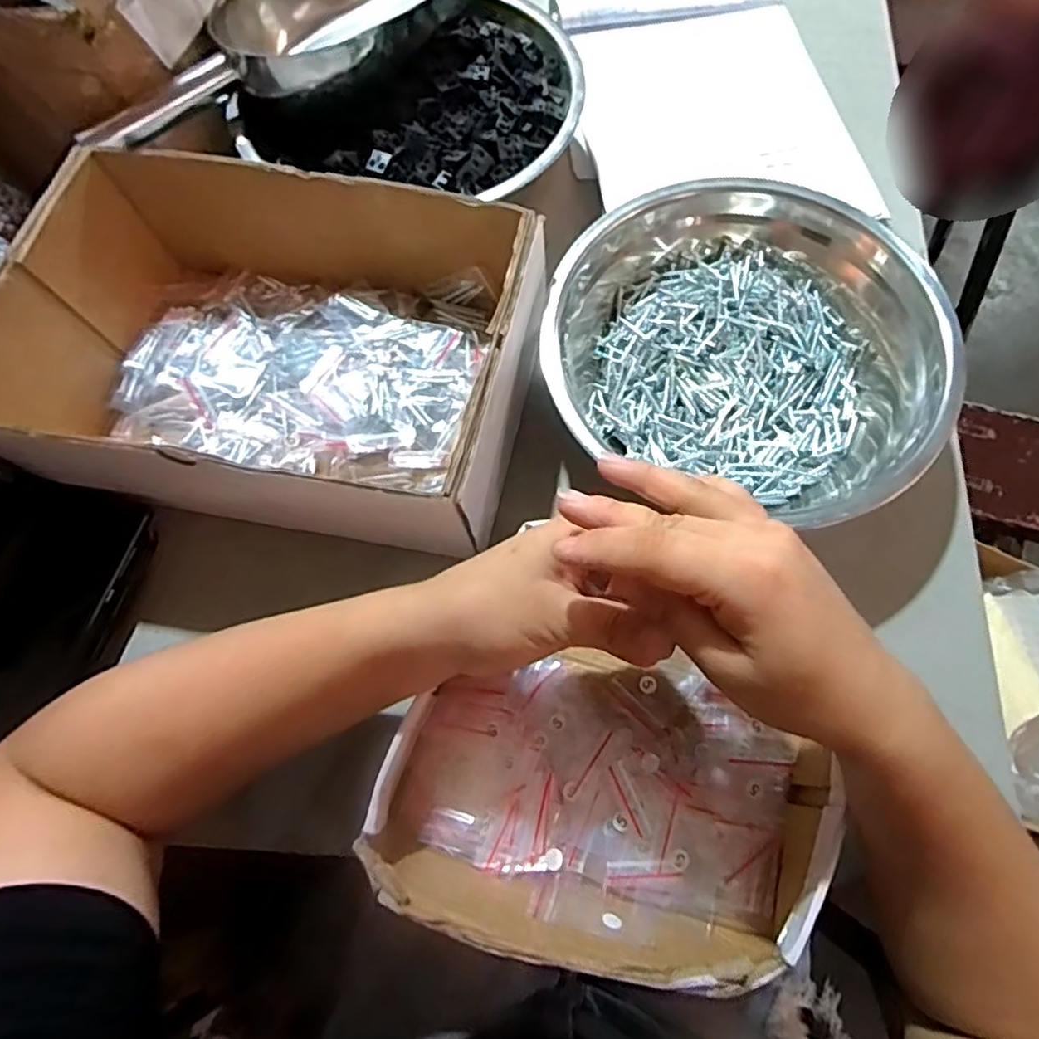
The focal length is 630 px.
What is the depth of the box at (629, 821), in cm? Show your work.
Edges: (363, 821), (843, 821)
Physical size ≈ 24.7 cm
Size in pixels = 843 - 363 = 480 px
Distance from the camera = focal length * physical size / size in pixels = 630 * 24.7 / 480 = 32.4 cm
